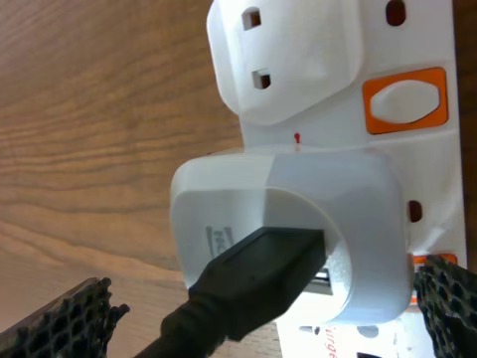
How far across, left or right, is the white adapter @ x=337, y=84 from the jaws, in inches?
1 right
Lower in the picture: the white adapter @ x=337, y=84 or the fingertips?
the fingertips
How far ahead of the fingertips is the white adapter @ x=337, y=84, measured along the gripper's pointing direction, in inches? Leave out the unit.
1
